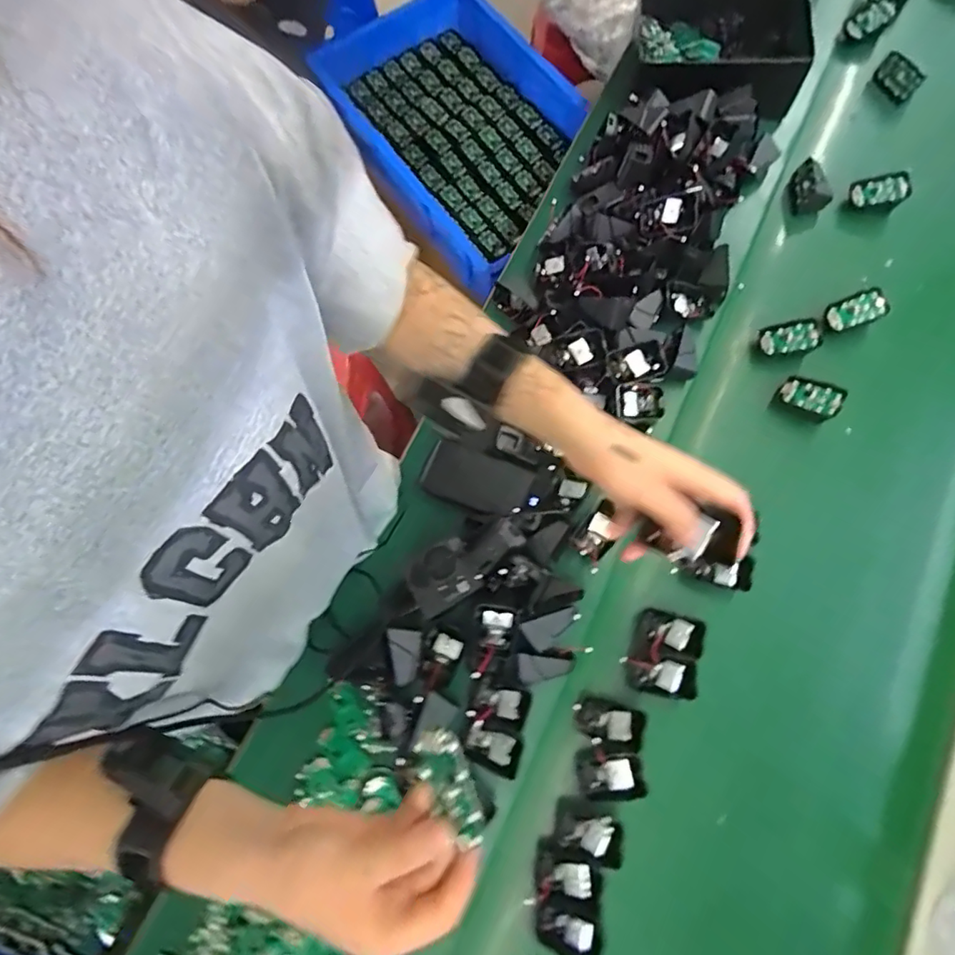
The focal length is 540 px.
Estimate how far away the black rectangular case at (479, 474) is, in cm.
66.4
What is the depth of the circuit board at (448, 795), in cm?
29.9
